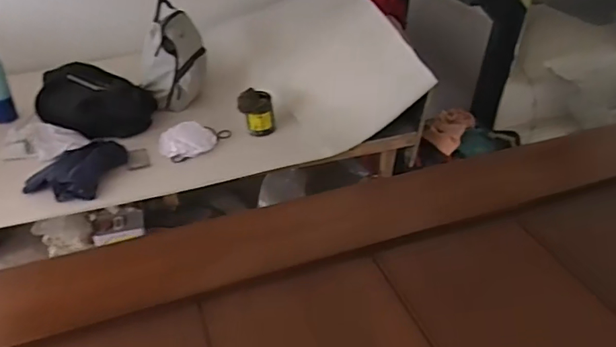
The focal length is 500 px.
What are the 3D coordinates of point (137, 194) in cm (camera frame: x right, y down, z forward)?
(-56.6, 6.8, 166.2)

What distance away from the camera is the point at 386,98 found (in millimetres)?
1770

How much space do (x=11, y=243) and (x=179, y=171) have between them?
81.3cm

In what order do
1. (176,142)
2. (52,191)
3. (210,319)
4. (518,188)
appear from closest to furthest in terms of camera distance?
(210,319), (518,188), (52,191), (176,142)

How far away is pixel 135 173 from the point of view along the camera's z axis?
167.9 cm

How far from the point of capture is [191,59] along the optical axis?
1916mm

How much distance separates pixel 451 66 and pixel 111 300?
6.194ft

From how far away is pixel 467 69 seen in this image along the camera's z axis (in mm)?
2201

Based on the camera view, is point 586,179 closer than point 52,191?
Yes

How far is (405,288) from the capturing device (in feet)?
2.35

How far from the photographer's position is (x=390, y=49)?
1.74m

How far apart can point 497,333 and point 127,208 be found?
5.717 ft

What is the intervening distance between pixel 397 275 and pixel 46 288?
488mm

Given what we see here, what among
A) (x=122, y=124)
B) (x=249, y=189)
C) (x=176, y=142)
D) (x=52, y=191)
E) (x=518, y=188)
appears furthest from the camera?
(x=249, y=189)

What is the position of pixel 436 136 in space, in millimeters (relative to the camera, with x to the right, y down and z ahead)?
(526, -153, 2057)

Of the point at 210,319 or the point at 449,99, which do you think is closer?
the point at 210,319

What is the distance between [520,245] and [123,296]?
0.59 metres

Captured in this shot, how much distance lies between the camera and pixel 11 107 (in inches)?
75.09

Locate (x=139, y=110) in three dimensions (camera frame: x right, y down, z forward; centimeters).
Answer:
(-62.6, -23.4, 186.2)

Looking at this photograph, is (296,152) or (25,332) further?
(296,152)

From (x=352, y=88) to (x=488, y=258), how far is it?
1.16 m

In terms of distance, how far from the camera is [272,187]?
2151mm

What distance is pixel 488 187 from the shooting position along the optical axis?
43.73 inches
